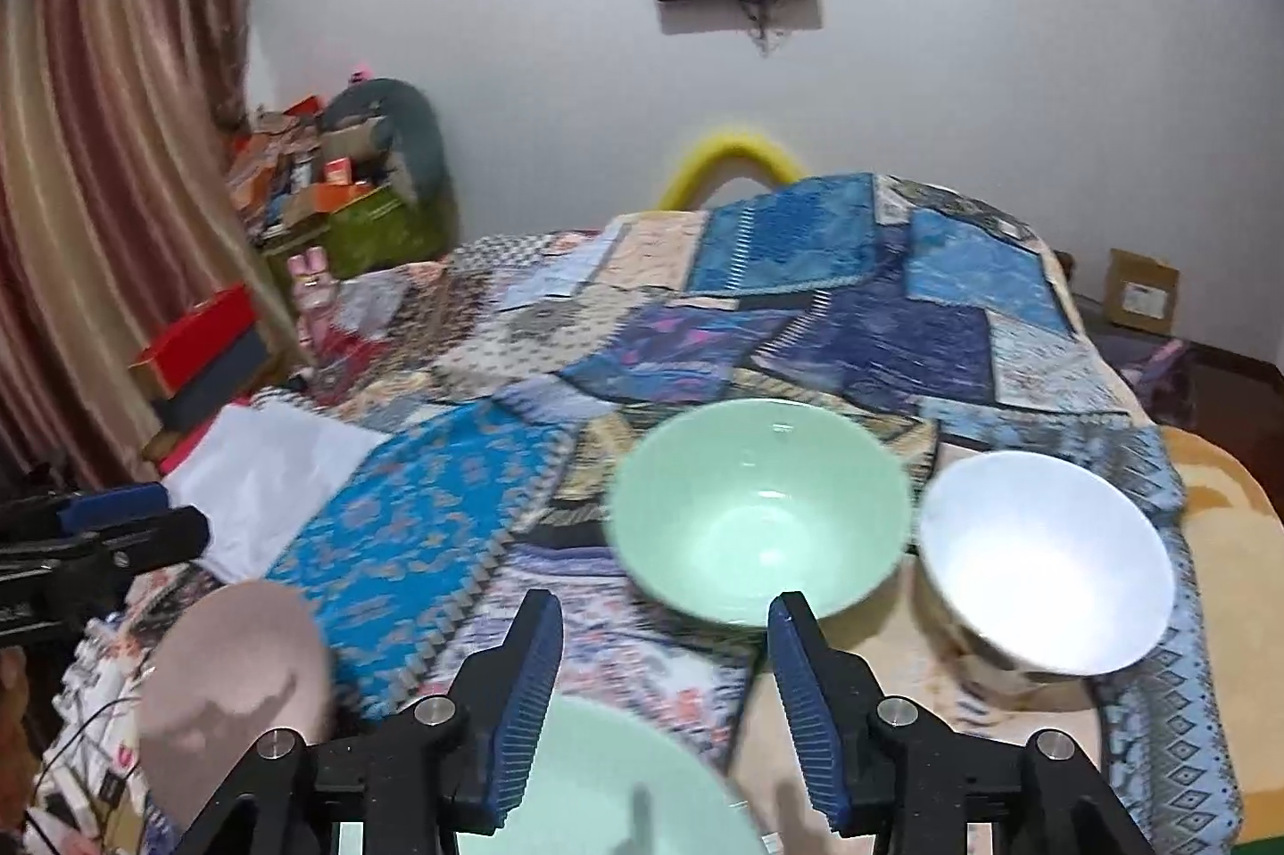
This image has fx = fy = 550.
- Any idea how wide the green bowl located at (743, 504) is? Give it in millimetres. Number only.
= 145
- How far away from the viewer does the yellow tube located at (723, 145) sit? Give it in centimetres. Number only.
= 129.3
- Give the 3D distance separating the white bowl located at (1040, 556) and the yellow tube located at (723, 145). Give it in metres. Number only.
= 1.398
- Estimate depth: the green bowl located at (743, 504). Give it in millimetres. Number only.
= 315
